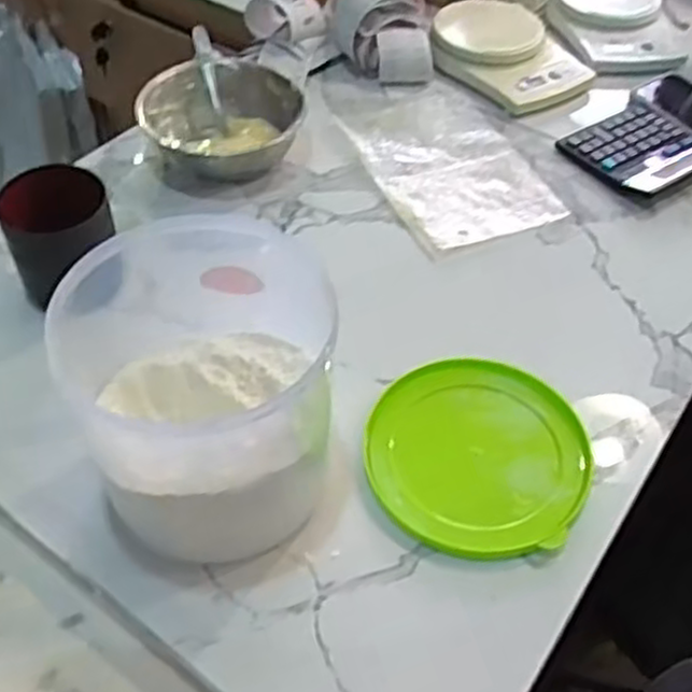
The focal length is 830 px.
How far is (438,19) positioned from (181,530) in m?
0.67

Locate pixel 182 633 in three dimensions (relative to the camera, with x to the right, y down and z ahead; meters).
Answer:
(-0.098, 0.172, 0.512)

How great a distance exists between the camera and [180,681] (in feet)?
1.62

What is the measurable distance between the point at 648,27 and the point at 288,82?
0.47 metres

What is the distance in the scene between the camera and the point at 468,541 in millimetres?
554

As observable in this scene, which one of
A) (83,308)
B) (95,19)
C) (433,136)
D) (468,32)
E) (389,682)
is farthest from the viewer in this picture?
(95,19)

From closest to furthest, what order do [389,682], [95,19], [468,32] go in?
[389,682] → [468,32] → [95,19]

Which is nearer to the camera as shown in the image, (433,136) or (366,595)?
(366,595)

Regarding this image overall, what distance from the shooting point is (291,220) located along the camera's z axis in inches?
29.99

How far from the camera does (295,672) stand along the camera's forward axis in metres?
0.50

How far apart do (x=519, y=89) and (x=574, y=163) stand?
12.6 centimetres

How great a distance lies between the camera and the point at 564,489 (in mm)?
569

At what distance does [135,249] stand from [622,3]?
67.2cm

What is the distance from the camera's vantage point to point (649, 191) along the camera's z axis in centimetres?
76.0

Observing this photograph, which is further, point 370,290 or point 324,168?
point 324,168

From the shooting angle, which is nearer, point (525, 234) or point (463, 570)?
point (463, 570)

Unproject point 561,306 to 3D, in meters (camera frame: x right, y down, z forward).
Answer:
(0.187, -0.035, 0.712)

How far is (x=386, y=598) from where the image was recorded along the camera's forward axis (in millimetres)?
529

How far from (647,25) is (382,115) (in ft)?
1.21

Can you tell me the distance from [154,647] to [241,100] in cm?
57.8

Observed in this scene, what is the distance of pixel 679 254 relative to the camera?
0.74m

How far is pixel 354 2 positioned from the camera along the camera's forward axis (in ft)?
2.92

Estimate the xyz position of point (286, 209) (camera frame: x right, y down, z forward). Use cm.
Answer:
(-5.5, -12.8, 77.0)
